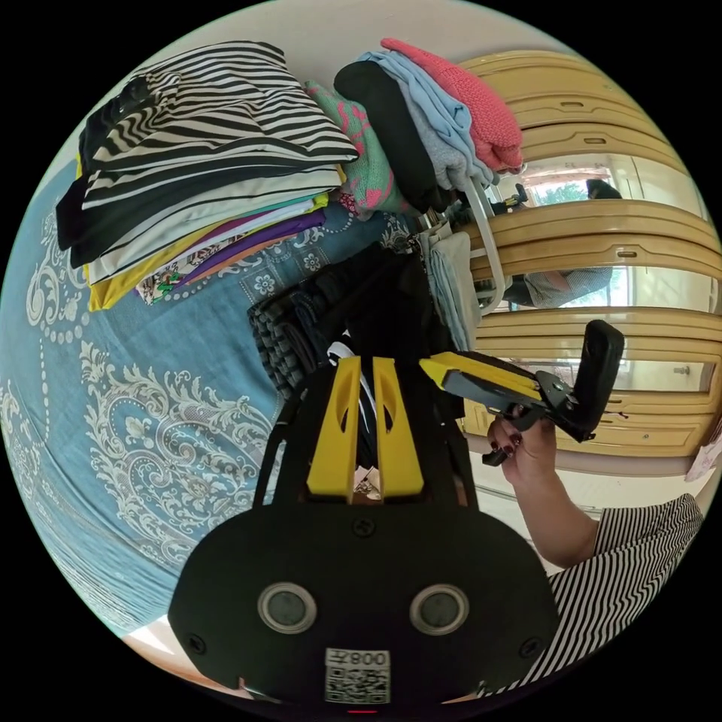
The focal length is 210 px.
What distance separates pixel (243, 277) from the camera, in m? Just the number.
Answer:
0.327
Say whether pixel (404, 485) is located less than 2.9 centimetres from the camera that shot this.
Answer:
no
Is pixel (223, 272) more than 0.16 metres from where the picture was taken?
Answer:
yes
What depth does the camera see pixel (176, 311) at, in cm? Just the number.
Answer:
26.5
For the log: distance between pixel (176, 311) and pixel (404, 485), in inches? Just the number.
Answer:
16.0
